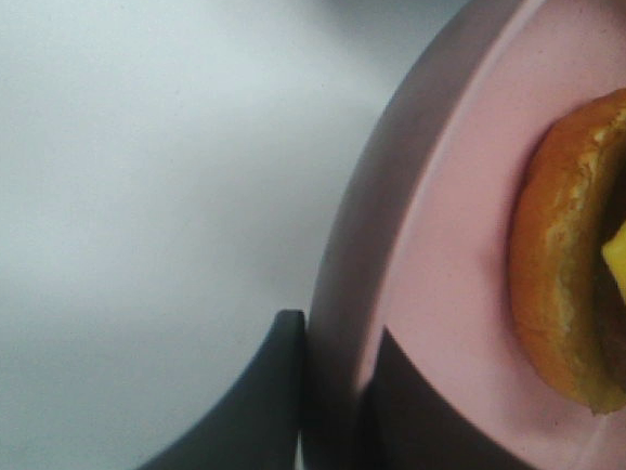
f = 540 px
Tell me if the burger at [565, 262] is nearer to the camera than 240 mm.
=> yes
is the surface at [39, 417] more distant from the lens than the surface at [320, 153]
=> no
How far away from the viewer does the surface at [531, 354] sit? Measure in mm.
=> 159 mm
Checking: how far is the surface at [80, 425] from my camera right now? Measure in mm.
=> 237 mm
Of the two, the surface at [262, 294] and the surface at [82, 155], which is closest to the camera?
=> the surface at [82, 155]
How far back from the lens is the surface at [583, 363]? Measure in mm.
=> 147 mm
